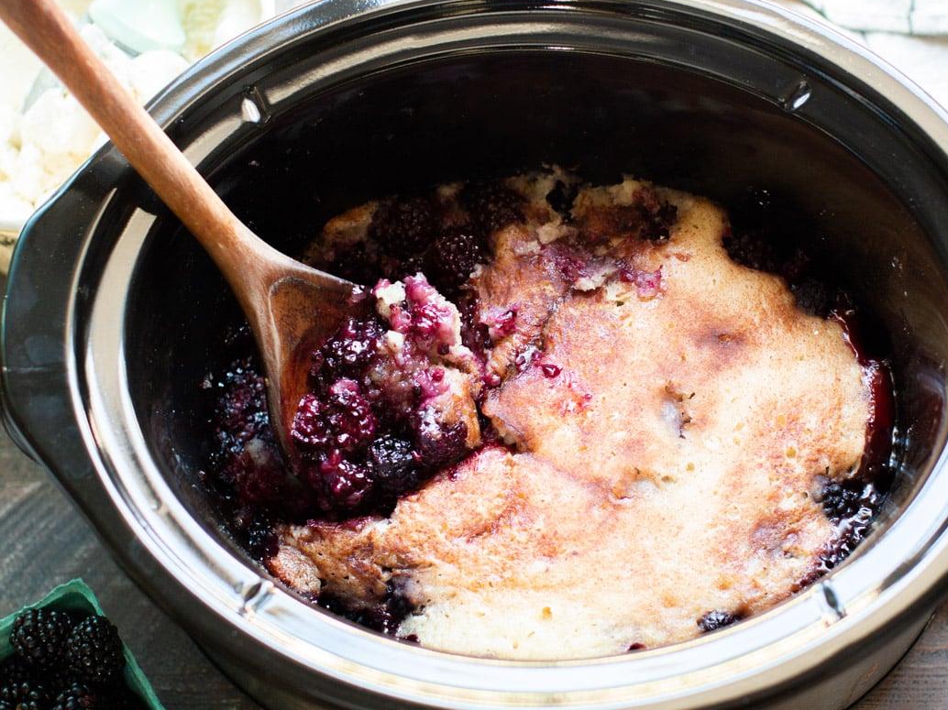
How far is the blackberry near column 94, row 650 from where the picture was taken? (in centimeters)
50.0 centimeters or so.

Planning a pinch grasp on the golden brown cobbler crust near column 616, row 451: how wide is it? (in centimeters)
About 17.2 centimeters.

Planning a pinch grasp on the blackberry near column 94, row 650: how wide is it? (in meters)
0.023 meters, roughly.

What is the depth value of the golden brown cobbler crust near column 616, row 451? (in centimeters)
Estimated at 50.3 centimeters.

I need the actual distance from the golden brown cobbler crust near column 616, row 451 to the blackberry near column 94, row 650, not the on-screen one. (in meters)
About 0.188 meters, straight-line.

